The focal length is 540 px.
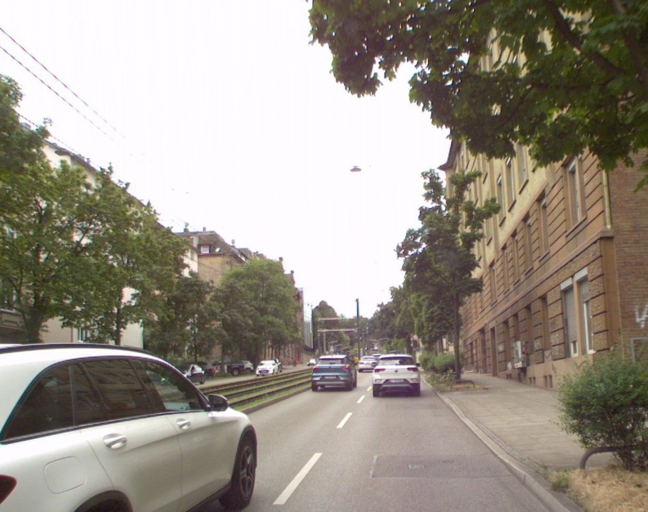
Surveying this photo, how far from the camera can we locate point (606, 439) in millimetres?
5069

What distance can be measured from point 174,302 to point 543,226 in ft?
103

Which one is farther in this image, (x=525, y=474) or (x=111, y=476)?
(x=525, y=474)

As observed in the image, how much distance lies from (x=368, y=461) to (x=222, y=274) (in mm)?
74459

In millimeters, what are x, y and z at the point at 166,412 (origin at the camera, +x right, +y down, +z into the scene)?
(-1198, 1206, 4256)

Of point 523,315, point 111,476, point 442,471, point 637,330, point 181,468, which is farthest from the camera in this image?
point 523,315

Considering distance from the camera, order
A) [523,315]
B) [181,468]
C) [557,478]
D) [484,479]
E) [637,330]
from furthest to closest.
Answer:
[523,315]
[637,330]
[484,479]
[557,478]
[181,468]

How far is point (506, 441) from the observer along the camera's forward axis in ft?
27.3

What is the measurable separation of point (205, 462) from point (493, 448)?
5089 mm

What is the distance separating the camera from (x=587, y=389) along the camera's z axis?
502cm

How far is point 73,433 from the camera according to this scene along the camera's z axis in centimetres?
296

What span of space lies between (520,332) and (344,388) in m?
8.25

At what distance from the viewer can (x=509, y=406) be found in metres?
13.0

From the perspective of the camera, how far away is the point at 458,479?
20.0 ft

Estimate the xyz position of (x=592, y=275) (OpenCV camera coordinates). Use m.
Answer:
(6.87, 0.46, 13.26)

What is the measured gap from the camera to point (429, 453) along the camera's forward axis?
788 centimetres

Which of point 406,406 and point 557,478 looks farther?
point 406,406

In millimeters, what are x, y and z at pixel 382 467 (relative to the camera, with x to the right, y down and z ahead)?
(806, 2813, 6978)

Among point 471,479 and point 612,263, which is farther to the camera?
point 612,263

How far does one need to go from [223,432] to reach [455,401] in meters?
11.2

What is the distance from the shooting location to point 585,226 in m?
14.3

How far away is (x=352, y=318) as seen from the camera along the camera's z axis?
73.4 m

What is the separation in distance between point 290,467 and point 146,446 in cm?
406
